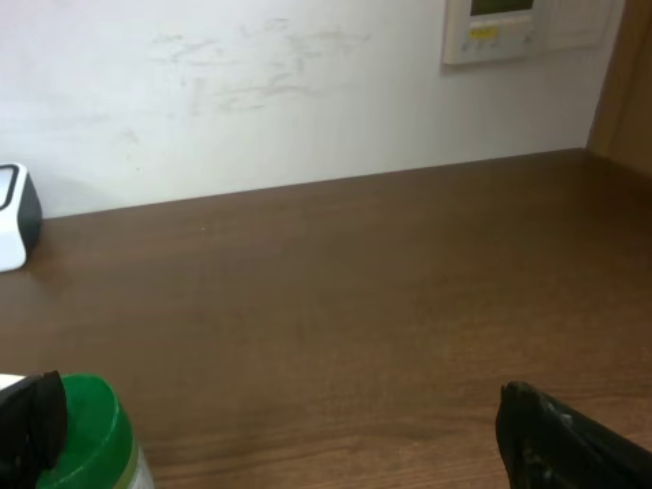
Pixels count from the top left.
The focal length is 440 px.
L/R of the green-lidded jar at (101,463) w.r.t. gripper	Left.
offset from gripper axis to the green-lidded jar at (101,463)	7.3 cm to the left and 9.4 cm down.
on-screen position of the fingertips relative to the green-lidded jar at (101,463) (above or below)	Above.
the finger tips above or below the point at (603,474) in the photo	Above.
